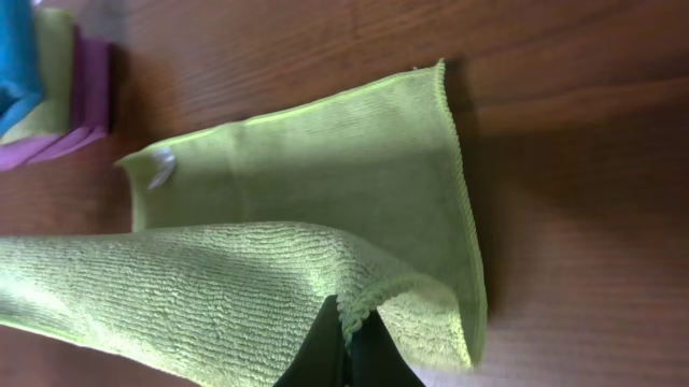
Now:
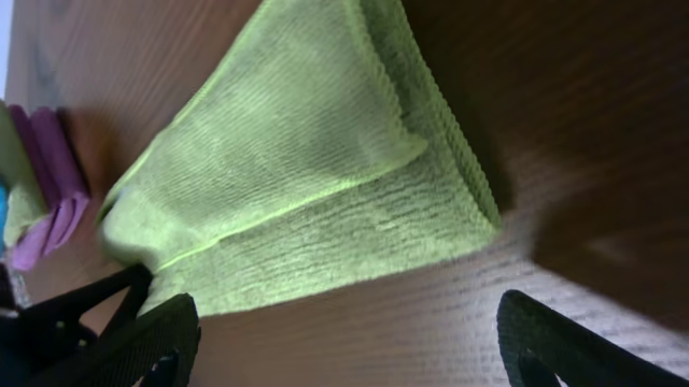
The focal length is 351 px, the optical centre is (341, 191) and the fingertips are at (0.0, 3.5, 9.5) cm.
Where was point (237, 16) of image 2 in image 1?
[347, 77]
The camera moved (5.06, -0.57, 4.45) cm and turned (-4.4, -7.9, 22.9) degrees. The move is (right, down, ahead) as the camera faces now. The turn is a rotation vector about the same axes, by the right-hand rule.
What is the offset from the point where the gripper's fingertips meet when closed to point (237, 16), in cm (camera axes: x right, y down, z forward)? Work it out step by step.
Match in image 1: (347, 77)
Lens distortion: small
With the camera's turn undone = (347, 77) rotated by (4.4, 7.9, -22.9) degrees = (343, 44)
Disparity in x = 343 − 237 = 106 px
Pixels from centre = 343 − 341 = 2 px
Depth = (focal length × move right − pixels from centre × move ahead) ÷ disparity = (351 × 5.06 − 2 × 4.45) ÷ 106 = (1776.06 − 8.9) ÷ 106 = 1767.16 ÷ 106 = 16.7 cm
Right of the camera = (x − centre x) × depth ÷ focal length = (237 − 341) × 16.7 ÷ 351 = -4.9 cm
Down from the camera = (y − centre y) × depth ÷ focal length = (16 − 191) × 16.7 ÷ 351 = -8.3 cm
From the fingertips = (right, down, depth) − fingertips = (-4.9, -8.3, 16.7) − (0.0, 3.5, 9.5) = (-4.9, -11.8, 7.2) cm
Between the fingers? no
